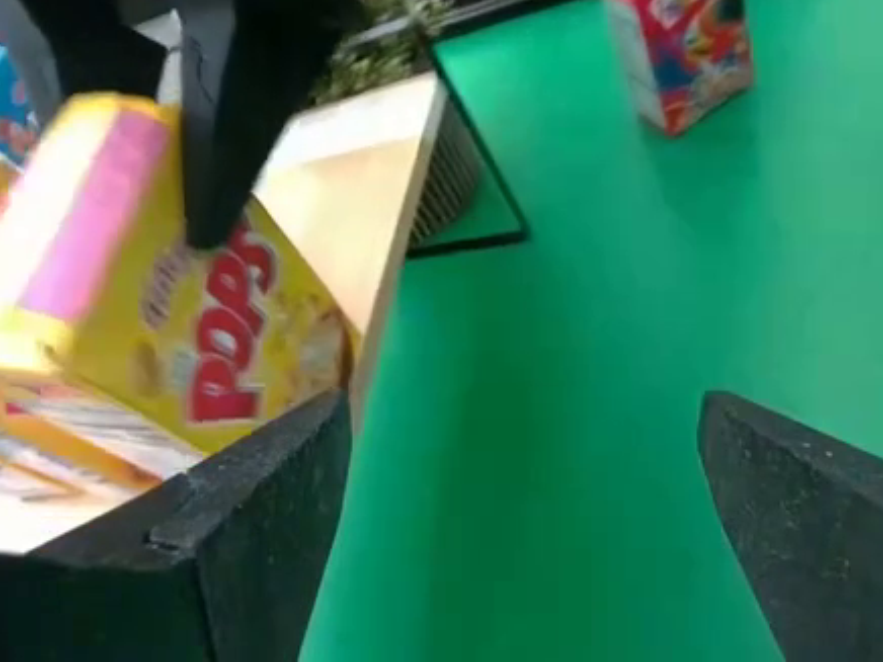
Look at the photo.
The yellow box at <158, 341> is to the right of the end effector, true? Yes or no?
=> No.
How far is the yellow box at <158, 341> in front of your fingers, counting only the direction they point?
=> 4.5 centimetres.
